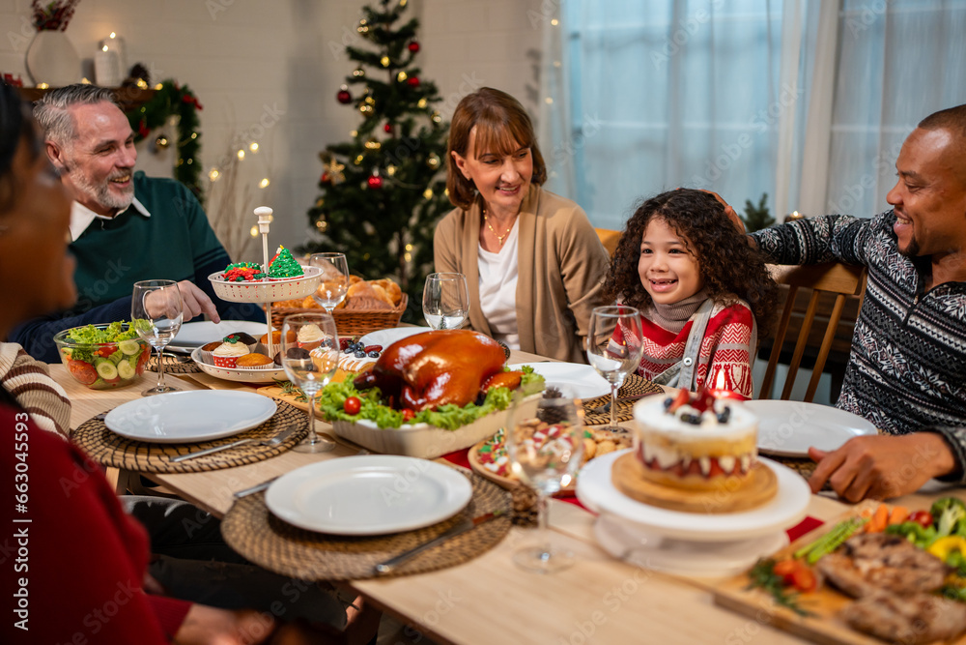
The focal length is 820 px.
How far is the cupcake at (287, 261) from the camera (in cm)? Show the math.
Opposite edges: (268, 273), (304, 273)
Actual span ≈ 8.0 cm
Apparent span = 304 − 268 = 36 px
Distance = focal length × actual span ÷ apparent span = 820 × 8.0 ÷ 36 = 182.2 cm
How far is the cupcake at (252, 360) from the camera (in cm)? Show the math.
Opposite edges: (236, 361), (273, 361)
Actual span ≈ 8.2 cm
Apparent span = 273 − 236 = 37 px
Distance = focal length × actual span ÷ apparent span = 820 × 8.2 ÷ 37 = 181.7 cm
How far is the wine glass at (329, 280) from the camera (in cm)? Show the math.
Opposite edges: (326, 252), (330, 314)
Actual span ≈ 15.0 cm
Apparent span = √((330 − 326)² + (314 − 252)²) = 62 px
Distance = focal length × actual span ÷ apparent span = 820 × 15.0 ÷ 62 = 198.4 cm
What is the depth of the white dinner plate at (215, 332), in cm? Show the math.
Opposite edges: (166, 347), (266, 327)
Actual span ≈ 26.7 cm
Apparent span = √((266 − 166)² + (347 − 327)²) = 102 px
Distance = focal length × actual span ÷ apparent span = 820 × 26.7 ÷ 102 = 214.6 cm
